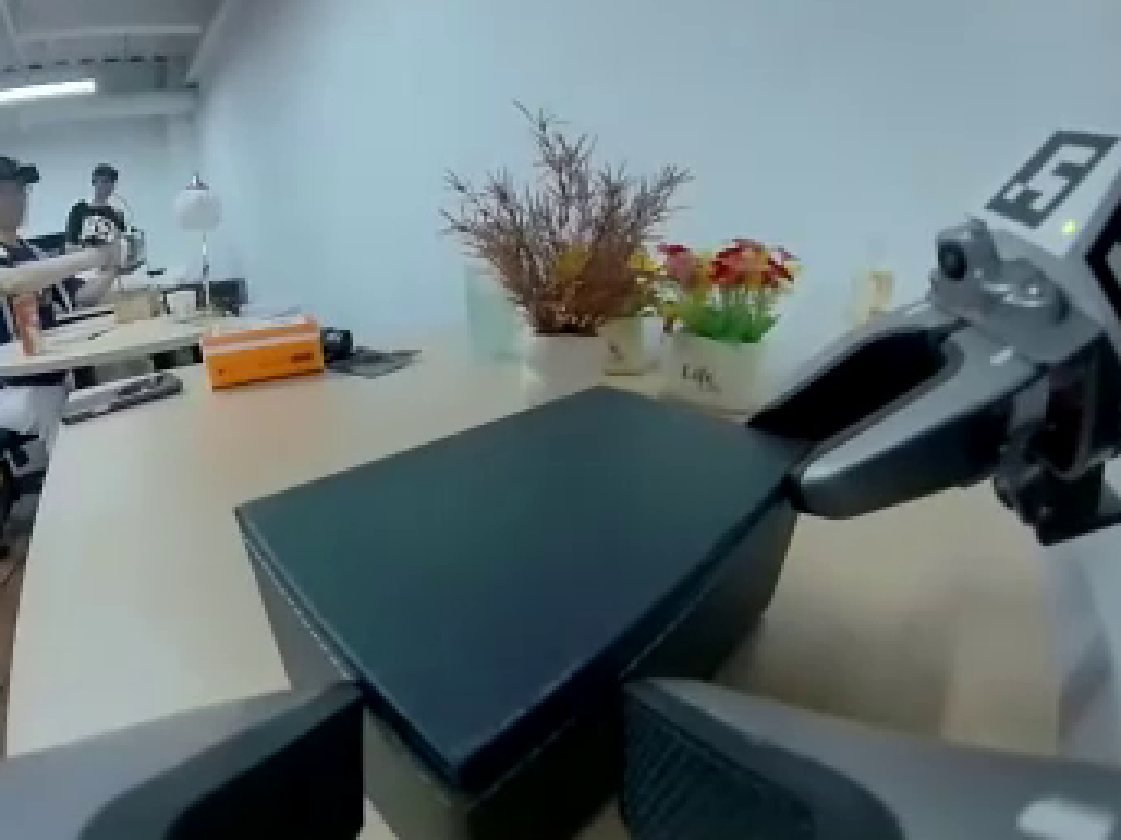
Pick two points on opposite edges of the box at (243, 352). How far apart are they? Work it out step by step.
Real size ≈ 15.4 cm
Endpoints: (203, 357), (317, 343)
Apparent size = √((317 - 203)² + (357 - 343)²) = 115 px
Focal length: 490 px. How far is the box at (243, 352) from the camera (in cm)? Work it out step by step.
Depth = focal length × real size / apparent size = 490 × 15.4 / 115 = 65.6 cm
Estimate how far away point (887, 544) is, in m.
0.290
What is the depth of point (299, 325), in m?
0.640
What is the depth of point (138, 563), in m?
0.273
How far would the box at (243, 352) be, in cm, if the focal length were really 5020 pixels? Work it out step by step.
Depth = focal length × real size / apparent size = 5020 × 15.4 / 115 = 672.2 cm
